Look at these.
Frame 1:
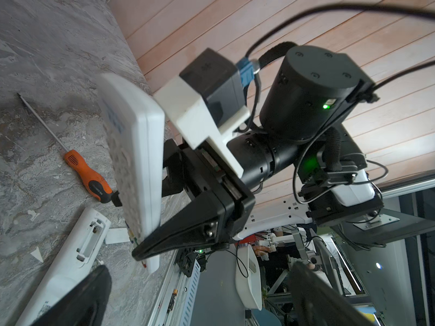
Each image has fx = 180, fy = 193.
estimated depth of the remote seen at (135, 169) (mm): 94
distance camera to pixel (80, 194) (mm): 286
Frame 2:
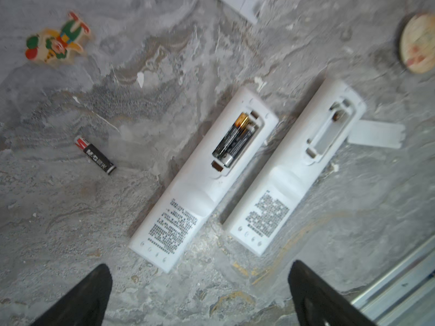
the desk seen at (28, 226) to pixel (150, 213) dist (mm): 119
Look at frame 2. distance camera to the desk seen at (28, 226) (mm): 157
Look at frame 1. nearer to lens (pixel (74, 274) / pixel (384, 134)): pixel (74, 274)
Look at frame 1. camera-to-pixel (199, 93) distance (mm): 98
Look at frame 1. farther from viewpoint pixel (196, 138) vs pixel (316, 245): pixel (316, 245)
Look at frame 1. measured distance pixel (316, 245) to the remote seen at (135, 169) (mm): 1008
